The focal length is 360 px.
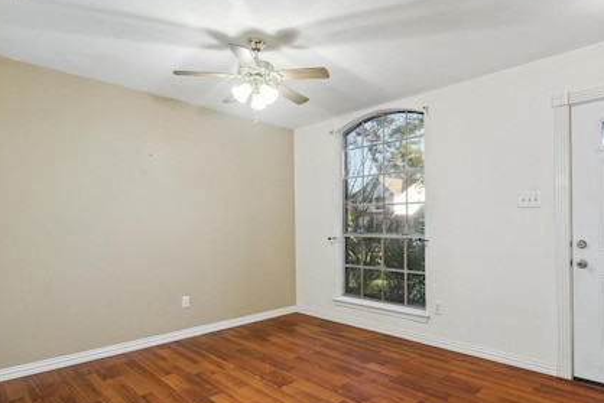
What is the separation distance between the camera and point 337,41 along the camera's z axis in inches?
104

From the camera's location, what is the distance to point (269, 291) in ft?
15.1

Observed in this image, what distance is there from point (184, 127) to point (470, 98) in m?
2.90

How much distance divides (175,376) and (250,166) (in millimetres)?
2474

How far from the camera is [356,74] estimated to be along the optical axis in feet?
10.5

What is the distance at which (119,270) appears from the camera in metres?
3.52

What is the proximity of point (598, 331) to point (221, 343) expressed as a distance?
328cm

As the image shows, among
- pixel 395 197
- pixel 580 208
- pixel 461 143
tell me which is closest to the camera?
pixel 580 208

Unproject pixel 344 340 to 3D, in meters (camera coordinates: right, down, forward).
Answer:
(0.46, 1.44, 3.60)

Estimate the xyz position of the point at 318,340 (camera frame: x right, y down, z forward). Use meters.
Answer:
(0.19, 1.44, 3.63)

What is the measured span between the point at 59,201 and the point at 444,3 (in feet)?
10.9

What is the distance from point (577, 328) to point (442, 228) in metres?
1.32

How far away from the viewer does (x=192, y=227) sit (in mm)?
4019

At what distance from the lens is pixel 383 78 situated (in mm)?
3271

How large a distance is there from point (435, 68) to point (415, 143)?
3.02 ft

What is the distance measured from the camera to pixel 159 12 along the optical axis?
2356mm

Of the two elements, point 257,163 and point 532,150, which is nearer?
point 532,150

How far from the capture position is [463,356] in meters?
3.06

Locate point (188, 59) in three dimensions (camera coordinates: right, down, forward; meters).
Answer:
(-0.87, -1.10, 2.98)

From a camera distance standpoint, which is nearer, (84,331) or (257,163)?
(84,331)

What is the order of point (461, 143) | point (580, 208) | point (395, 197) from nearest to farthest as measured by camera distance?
point (580, 208), point (461, 143), point (395, 197)

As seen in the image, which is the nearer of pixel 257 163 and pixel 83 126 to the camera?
pixel 83 126

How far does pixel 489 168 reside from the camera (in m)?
3.06
